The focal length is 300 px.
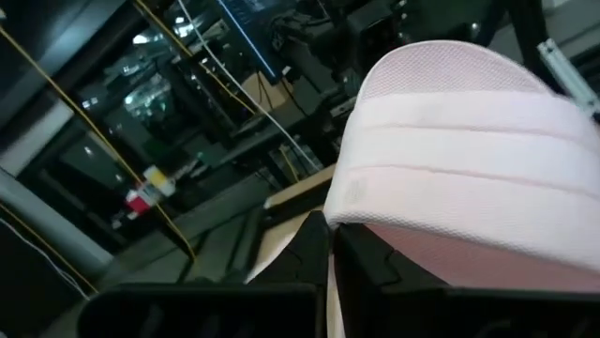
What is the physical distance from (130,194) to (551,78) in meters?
3.06

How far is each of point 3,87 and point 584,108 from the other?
438.0cm

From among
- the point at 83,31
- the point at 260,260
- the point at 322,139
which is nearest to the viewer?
the point at 260,260

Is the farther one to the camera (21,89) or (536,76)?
(21,89)

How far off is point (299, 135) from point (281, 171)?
1728 mm

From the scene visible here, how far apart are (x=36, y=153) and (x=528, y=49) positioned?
4422 mm

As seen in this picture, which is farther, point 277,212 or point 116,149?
point 116,149

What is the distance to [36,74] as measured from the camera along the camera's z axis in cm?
297.9

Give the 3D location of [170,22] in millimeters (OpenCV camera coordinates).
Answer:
(-1146, -1292, 2597)

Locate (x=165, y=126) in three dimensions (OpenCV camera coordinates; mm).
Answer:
(-1420, -471, 3123)

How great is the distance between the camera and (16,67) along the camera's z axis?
294.7cm

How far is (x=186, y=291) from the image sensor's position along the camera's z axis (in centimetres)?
3.4

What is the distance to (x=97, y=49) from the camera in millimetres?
2895

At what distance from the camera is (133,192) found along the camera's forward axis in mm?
2790

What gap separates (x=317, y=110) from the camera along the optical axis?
42.30 inches

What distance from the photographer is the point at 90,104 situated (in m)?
3.14

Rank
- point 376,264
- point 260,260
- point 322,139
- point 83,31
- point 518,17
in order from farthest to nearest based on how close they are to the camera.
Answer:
point 83,31 → point 322,139 → point 260,260 → point 518,17 → point 376,264

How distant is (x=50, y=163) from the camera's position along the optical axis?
3.41 metres

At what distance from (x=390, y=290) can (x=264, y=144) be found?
3.786 feet

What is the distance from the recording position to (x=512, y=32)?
22.90 inches

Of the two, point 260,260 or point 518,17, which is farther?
point 260,260

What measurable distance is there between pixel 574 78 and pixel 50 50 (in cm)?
389.6

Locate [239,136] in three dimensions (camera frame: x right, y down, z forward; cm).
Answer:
(-29.0, -16.1, 138.8)
